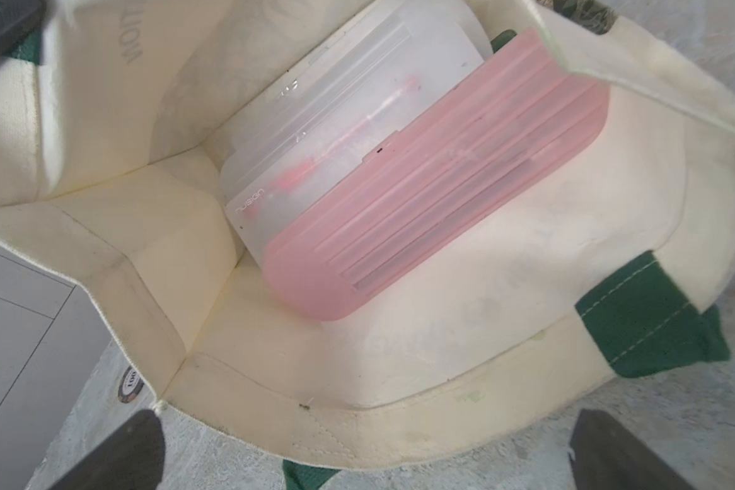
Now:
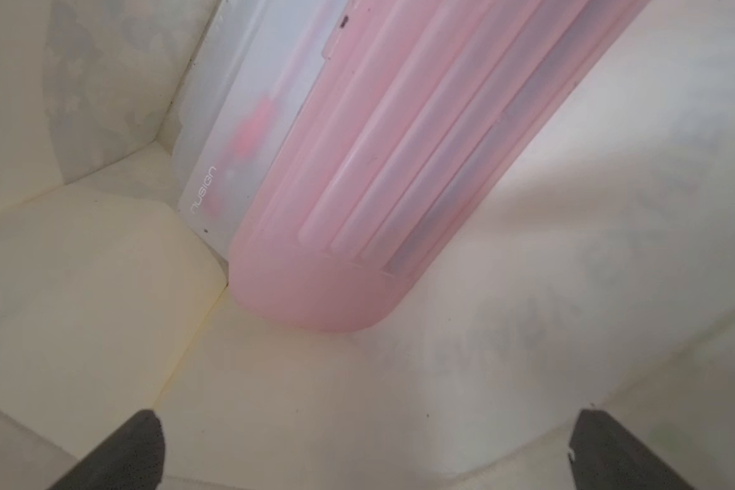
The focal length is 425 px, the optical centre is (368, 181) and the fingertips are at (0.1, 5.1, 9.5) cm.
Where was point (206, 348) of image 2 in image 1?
[236, 299]
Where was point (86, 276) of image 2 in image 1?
[176, 230]
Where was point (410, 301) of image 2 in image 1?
[363, 310]
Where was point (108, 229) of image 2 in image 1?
[182, 203]
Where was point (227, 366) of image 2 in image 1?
[249, 313]
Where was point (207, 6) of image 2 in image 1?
[275, 74]
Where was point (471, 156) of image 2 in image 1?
[428, 236]
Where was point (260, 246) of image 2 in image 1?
[290, 251]
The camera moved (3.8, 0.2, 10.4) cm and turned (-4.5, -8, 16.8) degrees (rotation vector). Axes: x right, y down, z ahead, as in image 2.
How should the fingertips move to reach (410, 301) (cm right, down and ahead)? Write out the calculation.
In image 1: (363, 310)
Lens distortion: small, but non-square pixels can throw off triangulation
Depth by eye ≈ 17.4 cm
Right of the camera ≈ 1.7 cm
Down from the camera ≈ 4.6 cm
Offset = (right, down, depth) − fingertips = (1.7, 4.6, 17.4) − (0.1, 5.1, 9.5) = (1.6, -0.5, 7.9) cm
Between the fingers? no
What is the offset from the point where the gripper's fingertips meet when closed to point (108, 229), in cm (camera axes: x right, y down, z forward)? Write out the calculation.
In image 1: (182, 203)
Lens distortion: small
With the camera's turn undone = (182, 203) rotated by (4.5, 8, -16.8) degrees = (258, 211)
Shift in x = 258 − 108 = 150 px
Pixels from centre = 258 − 368 = -110 px
Depth = (focal length × move right − pixels from centre × move ahead) / shift = (425 × 3.8 − (-110) × 10.4) / 150 = (1615 − (-1144)) / 150 = 2759 / 150 = 18.4 cm
Right of the camera ≈ -11.3 cm
Down from the camera ≈ 1.9 cm
Offset = (right, down, depth) − fingertips = (-11.3, 1.9, 18.4) − (0.1, 5.1, 9.5) = (-11.4, -3.2, 8.9) cm
Between the fingers? no
